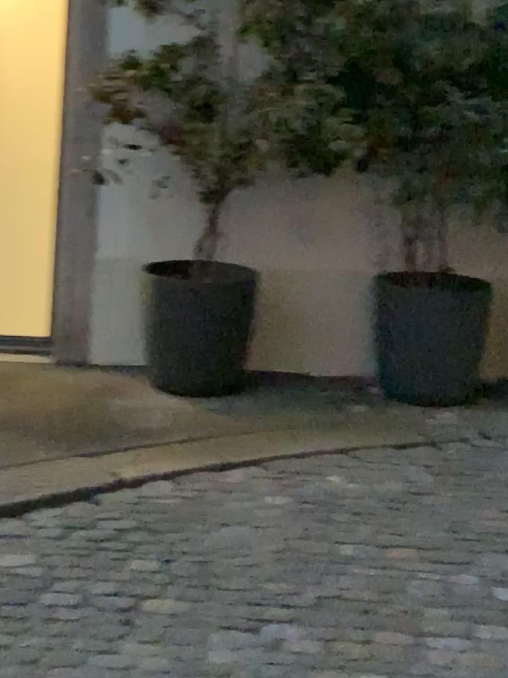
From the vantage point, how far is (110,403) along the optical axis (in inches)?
195

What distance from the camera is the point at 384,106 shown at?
4.73 m

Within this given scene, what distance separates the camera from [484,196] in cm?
492

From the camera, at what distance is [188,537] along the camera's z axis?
3627 mm

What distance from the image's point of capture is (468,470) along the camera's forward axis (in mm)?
4381

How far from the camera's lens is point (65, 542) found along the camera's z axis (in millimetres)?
3537

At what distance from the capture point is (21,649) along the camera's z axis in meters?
2.86

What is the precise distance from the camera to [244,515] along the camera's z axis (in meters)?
3.84

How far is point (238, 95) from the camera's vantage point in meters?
4.81
